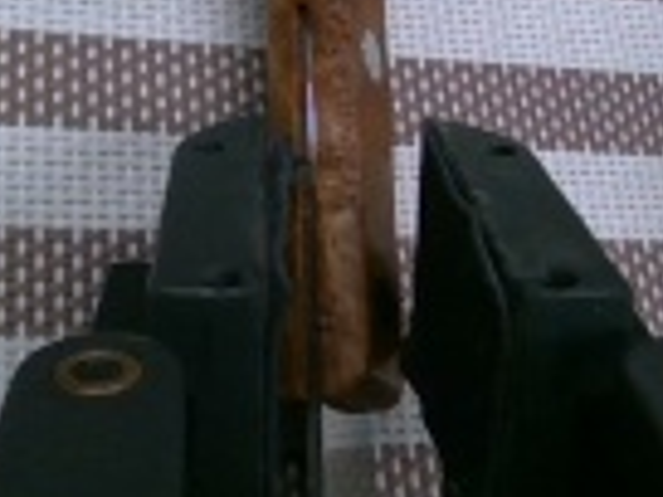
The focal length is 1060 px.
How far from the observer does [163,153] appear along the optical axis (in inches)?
4.50

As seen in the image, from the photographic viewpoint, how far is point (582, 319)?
7.4 cm

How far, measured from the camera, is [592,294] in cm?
7.4

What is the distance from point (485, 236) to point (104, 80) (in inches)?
2.06

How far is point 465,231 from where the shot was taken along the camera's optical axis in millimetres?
83

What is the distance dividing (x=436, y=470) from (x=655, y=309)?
0.037 meters

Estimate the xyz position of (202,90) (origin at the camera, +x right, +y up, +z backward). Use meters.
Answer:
(-0.015, 0.018, -0.118)

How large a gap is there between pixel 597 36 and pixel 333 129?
5.6 cm

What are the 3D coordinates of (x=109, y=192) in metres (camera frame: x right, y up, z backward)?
(-0.024, 0.006, -0.111)

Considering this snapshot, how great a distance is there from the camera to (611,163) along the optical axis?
13.2 cm

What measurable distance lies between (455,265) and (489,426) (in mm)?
14

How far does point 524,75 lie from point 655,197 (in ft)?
0.072

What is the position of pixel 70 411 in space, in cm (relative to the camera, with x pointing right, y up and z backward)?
(-1.6, -1.0, -6.5)

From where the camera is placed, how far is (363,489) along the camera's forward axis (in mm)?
102

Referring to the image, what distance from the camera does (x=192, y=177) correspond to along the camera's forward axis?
3.33 inches

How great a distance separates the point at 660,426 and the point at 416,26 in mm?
74

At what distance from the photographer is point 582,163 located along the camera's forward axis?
5.14 inches

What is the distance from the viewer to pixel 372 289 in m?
0.095
